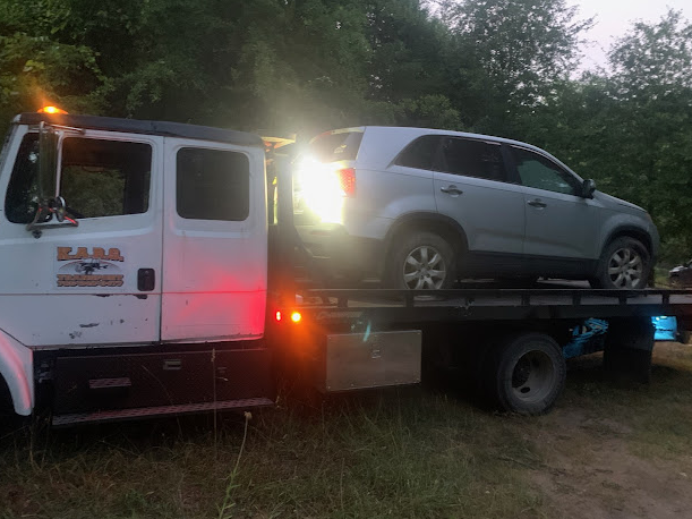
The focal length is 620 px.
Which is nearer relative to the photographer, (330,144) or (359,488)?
(359,488)

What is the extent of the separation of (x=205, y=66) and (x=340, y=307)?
23.0ft

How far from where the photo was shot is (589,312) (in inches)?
247

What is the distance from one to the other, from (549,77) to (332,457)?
2111cm

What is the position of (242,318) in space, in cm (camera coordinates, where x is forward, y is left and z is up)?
(458, 77, -44)

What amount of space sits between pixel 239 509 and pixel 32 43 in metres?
7.50

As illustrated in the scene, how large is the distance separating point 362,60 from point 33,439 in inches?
412

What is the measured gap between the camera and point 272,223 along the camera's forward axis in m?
4.78

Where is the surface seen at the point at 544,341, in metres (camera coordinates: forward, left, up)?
(6.16, -1.96, -0.81)

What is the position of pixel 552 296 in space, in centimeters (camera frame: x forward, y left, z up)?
(599, -199, -35)

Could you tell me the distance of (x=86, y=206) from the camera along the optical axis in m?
4.19

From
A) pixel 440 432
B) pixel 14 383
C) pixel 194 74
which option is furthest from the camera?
pixel 194 74

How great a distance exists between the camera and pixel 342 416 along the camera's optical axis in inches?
209

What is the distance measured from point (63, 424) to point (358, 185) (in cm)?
293

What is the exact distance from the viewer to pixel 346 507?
12.8 feet

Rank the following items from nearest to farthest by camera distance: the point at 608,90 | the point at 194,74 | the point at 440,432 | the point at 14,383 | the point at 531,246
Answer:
the point at 14,383
the point at 440,432
the point at 531,246
the point at 194,74
the point at 608,90

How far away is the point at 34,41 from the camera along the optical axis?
8.52 m

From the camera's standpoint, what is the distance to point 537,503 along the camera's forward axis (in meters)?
4.12

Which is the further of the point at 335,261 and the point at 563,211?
the point at 563,211

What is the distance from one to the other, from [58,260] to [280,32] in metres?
7.50

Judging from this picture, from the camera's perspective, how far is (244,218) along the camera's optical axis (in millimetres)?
4554

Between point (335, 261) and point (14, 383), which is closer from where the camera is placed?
point (14, 383)

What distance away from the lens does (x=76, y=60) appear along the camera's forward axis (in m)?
9.36
